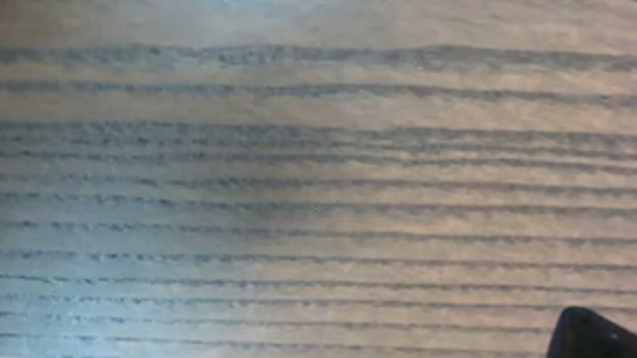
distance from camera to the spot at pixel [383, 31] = 158 millimetres
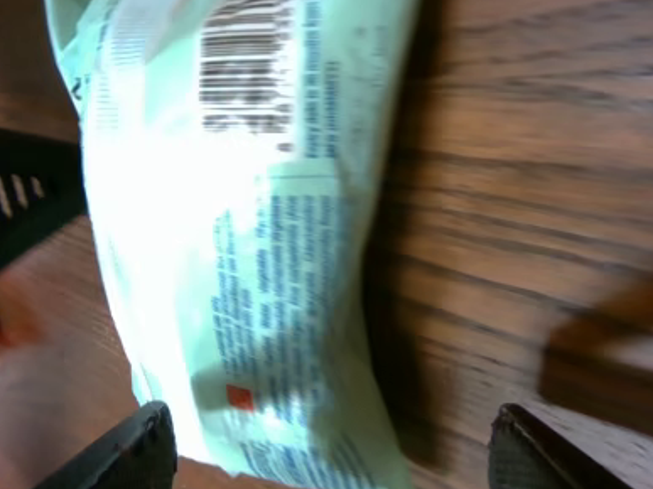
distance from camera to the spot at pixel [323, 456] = 105 millimetres
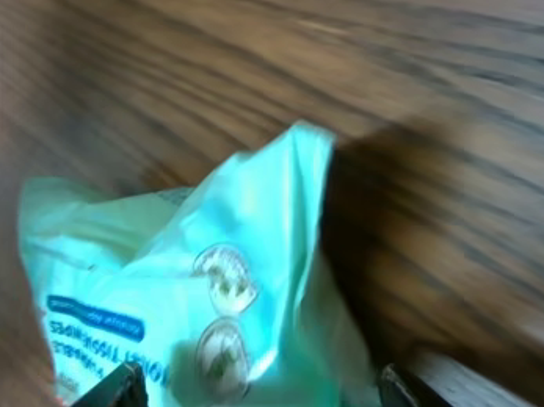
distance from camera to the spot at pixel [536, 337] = 93 millimetres
